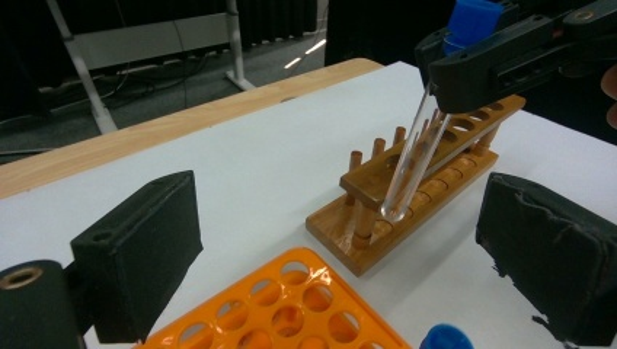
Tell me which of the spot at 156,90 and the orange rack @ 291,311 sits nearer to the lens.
the orange rack @ 291,311

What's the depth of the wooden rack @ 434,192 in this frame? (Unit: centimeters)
31.4 centimeters

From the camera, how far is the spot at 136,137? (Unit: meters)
0.427 meters

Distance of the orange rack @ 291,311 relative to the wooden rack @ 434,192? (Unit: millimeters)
196 millimeters

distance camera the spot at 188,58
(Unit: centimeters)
216.6 centimeters

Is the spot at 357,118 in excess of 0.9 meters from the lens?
no

